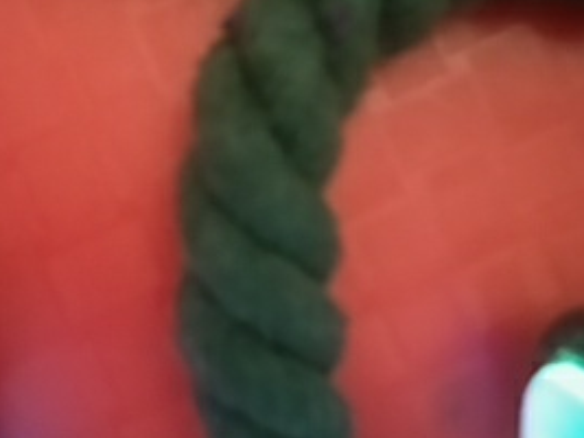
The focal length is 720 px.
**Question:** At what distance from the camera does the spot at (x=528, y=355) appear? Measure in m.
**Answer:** 0.069 metres

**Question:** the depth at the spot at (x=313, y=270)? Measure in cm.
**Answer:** 6.1 centimetres

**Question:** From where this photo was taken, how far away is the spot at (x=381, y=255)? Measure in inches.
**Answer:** 2.6 inches

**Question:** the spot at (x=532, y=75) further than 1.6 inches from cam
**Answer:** yes

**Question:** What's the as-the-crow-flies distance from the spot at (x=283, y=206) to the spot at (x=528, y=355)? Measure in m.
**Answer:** 0.028 metres

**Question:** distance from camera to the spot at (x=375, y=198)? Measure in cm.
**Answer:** 6.6 centimetres

